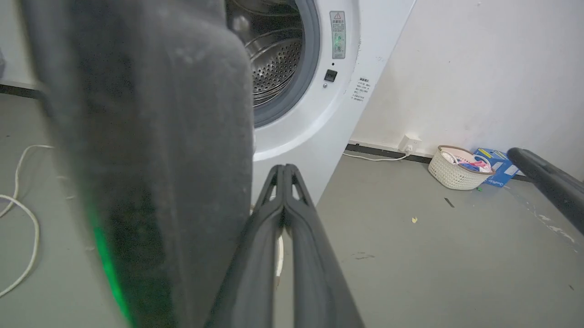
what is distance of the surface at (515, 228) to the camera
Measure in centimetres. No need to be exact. 102 centimetres
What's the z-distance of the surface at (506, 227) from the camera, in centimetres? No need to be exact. 102 centimetres
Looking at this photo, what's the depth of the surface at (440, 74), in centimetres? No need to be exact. 103 centimetres
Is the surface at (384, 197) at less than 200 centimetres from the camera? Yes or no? Yes
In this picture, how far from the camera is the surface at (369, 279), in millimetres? 652 millimetres
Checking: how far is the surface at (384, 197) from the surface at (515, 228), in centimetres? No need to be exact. 69 centimetres
